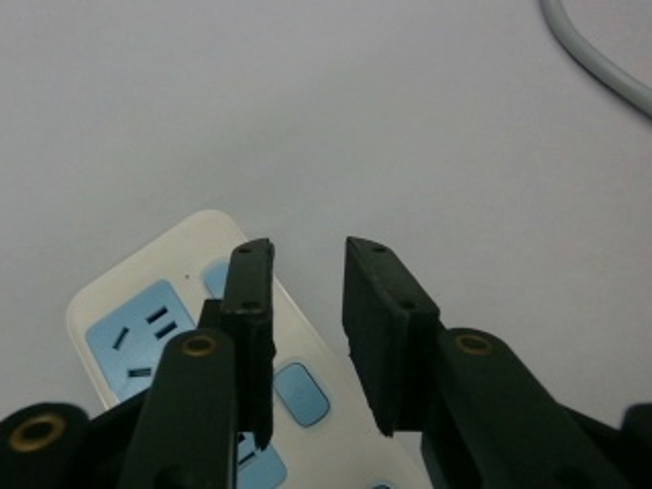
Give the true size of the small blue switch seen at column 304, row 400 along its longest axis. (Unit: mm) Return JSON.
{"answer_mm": 18}
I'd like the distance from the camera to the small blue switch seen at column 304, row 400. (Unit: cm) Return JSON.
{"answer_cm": 13.5}
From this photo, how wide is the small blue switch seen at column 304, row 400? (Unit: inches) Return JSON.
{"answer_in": 0.5}
